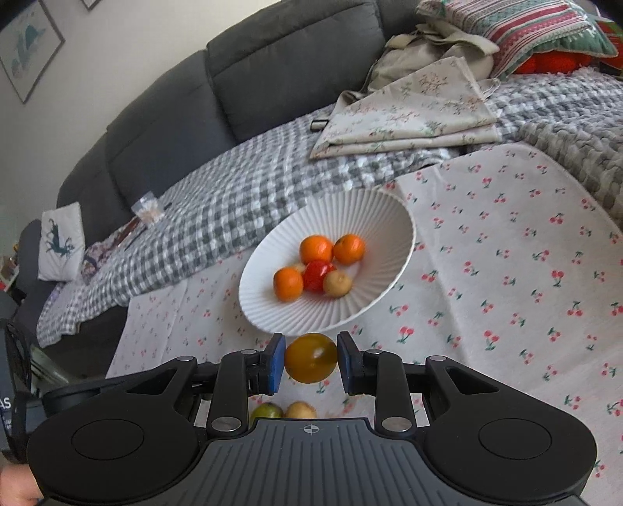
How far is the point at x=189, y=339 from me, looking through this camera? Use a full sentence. Measured from the camera, the point at x=189, y=339 is 38.8 cm away.
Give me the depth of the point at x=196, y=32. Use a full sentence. From the viewpoint of this photo, the point at x=196, y=32 is 86.6 cm away.
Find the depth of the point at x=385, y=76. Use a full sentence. From the lens, the point at x=385, y=76 is about 55.2 cm away.
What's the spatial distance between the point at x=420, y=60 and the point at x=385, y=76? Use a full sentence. The vector from the point at x=420, y=60 to the point at x=385, y=76 has a length of 9.3 cm.
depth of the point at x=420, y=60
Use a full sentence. From the lens, the point at x=420, y=60 is about 48.7 cm away.
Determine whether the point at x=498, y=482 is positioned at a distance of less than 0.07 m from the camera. Yep
